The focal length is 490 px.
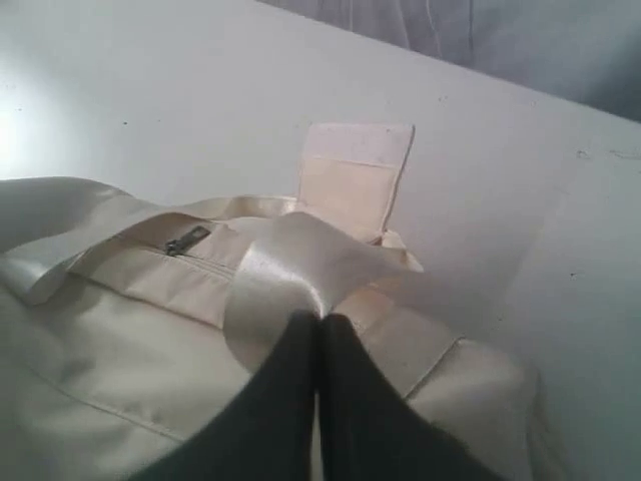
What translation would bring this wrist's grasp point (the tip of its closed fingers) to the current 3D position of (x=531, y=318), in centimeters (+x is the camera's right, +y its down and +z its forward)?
(13.3, 3.0, 19.0)

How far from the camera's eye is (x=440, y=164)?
375mm

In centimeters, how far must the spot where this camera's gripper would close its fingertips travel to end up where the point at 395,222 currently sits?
25.4

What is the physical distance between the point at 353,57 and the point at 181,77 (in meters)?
0.182

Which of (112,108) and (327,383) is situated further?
(112,108)

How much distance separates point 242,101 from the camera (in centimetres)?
46.7

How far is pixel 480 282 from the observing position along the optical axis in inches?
12.95

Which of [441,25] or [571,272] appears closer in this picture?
[571,272]

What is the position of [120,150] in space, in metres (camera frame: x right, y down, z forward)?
(-0.196, -0.067, 0.490)

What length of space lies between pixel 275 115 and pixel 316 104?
0.039 m

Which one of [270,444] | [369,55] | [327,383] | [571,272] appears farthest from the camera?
[369,55]

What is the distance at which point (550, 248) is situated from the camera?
325mm

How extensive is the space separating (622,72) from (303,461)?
1.502ft

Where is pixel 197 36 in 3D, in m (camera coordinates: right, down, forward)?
(-0.129, -0.194, 0.529)

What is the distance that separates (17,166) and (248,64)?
0.272 m

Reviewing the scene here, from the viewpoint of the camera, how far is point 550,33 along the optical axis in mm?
428

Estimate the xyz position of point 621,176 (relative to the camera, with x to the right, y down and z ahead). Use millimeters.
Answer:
(200, -28, 330)

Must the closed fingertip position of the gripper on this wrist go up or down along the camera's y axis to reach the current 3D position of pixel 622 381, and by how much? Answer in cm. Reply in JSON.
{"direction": "down", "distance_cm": 6.0}

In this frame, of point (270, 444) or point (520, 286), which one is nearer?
point (270, 444)

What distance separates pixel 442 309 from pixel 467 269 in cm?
3.3

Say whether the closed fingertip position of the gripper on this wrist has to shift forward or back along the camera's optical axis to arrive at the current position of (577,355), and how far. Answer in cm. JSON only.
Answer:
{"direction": "forward", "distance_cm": 17.4}

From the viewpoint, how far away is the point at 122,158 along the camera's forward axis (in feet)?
1.587

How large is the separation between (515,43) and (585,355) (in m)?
0.290

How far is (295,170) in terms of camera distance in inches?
16.28

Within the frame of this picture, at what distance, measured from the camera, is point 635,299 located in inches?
11.74

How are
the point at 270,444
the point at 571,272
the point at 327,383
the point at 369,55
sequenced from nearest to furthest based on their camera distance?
the point at 270,444, the point at 327,383, the point at 571,272, the point at 369,55

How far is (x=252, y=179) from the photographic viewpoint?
423 millimetres
